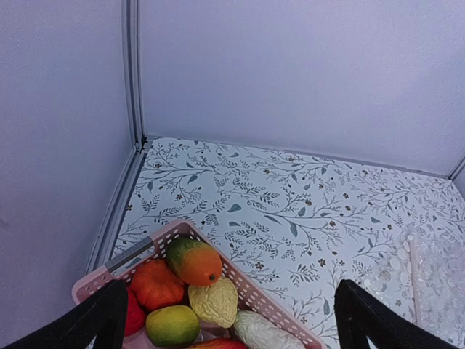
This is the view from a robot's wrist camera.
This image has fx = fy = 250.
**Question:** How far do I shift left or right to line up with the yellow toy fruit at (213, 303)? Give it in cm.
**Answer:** From here, 2.2 cm to the left.

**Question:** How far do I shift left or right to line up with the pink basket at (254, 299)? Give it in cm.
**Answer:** From here, 3.5 cm to the right.

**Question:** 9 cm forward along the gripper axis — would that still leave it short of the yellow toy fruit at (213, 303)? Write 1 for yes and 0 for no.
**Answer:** 1

